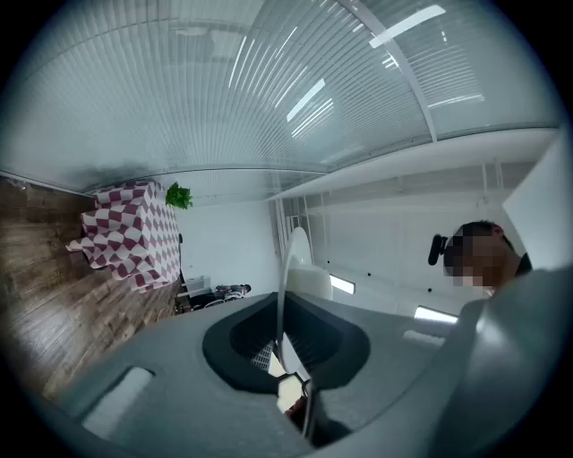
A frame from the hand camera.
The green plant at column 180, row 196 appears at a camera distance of 780 mm.
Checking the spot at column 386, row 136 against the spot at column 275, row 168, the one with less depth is the spot at column 386, row 136.
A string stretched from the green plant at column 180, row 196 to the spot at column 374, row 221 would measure 2715 mm.
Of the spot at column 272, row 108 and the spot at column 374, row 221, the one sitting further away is the spot at column 374, row 221.
